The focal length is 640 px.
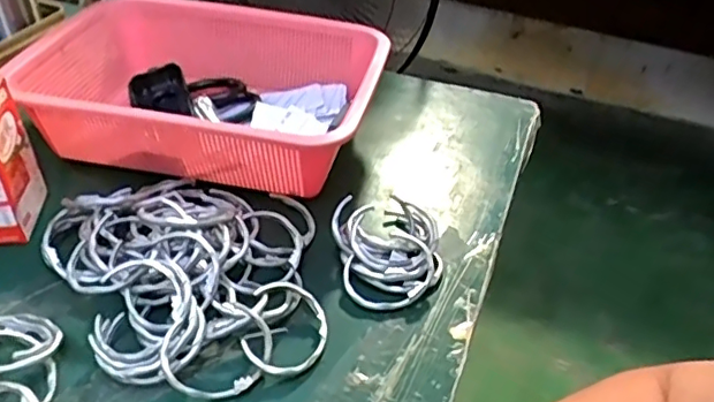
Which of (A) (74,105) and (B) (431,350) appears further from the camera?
(A) (74,105)

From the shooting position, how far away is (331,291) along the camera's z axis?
0.47 metres

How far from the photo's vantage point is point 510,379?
130.1cm

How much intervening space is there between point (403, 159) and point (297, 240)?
164 millimetres

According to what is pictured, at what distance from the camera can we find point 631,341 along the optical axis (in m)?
1.43

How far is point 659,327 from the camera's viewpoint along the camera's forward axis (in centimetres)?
145.3

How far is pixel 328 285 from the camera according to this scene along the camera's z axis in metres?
0.48

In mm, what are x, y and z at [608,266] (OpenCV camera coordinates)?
(622, 162, 1560)

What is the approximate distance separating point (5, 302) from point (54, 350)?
69 millimetres

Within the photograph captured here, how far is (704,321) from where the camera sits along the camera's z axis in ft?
4.82

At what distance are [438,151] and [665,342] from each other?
108.8 centimetres

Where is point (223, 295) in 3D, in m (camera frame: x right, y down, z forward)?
(-0.093, 0.066, 0.449)

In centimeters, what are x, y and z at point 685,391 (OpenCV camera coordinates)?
(15.4, 8.9, 29.2)

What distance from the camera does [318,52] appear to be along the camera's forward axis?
650mm

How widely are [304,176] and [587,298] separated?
1180 millimetres

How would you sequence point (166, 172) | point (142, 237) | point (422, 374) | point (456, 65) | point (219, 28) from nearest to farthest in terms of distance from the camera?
point (422, 374) < point (142, 237) < point (166, 172) < point (219, 28) < point (456, 65)

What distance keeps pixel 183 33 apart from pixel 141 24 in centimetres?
4.2

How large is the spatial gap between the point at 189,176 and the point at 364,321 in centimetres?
20.7

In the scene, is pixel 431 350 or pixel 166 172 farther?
pixel 166 172

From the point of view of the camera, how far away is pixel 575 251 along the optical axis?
156.2 cm

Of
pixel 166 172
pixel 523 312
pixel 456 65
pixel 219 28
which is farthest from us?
pixel 456 65

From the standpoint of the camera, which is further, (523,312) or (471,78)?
(471,78)

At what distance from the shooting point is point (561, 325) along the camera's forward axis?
1499 mm
